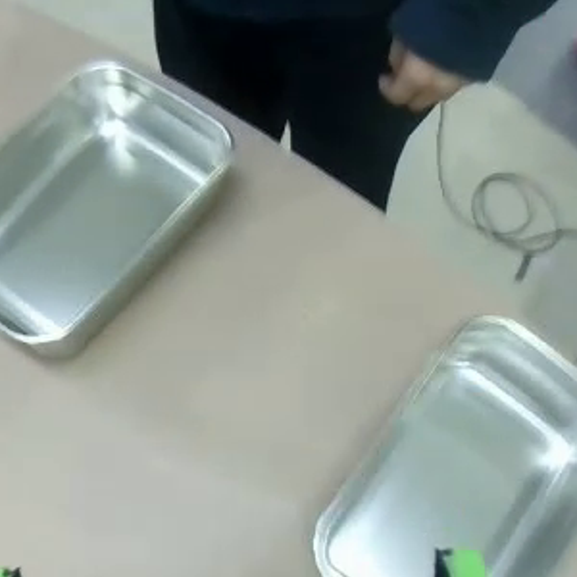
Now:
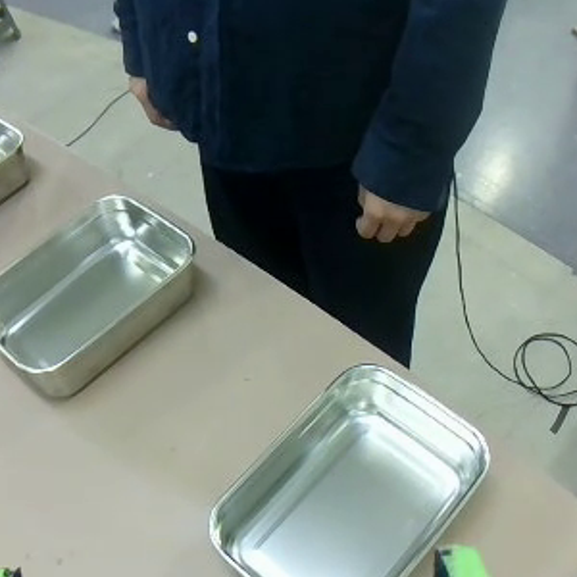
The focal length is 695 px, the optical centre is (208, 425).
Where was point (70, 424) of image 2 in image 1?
[75, 392]
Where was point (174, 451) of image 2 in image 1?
[228, 424]
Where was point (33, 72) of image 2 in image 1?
out of view
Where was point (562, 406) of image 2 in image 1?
[525, 253]
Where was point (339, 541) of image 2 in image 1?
[446, 531]
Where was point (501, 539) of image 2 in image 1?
out of view
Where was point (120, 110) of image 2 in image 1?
out of view
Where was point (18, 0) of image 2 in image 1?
out of view
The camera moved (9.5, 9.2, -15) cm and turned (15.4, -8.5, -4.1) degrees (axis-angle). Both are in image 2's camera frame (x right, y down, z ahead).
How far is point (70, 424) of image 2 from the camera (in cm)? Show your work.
In image 1: (75, 392)
Lens distortion: small
Corrected for the turn = (75, 392) rotated by (-15.4, 8.5, 4.1) degrees = (174, 575)
Shift in y = 575 - 424 = 151 px
Pixels from centre = 575 - 425 = 150 px
Depth = (focal length * move down - pixels from centre * move ahead) / shift = (695 * 9.2 - 150 * (-15)) / 151 = (6394 - (-2250)) / 151 = 8644 / 151 = 57.2 cm
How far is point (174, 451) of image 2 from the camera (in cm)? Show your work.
In image 1: (228, 424)
Lens distortion: small
Corrected for the turn = (228, 424) rotated by (-15.4, 8.5, 4.1) degrees = (329, 622)
Shift in y = 622 - 451 = 171 px
Pixels from centre = 622 - 425 = 197 px
Depth = (focal length * move down - pixels from centre * move ahead) / shift = (695 * 9.2 - 197 * (-15)) / 171 = (6394 - (-2955)) / 171 = 9349 / 171 = 54.7 cm
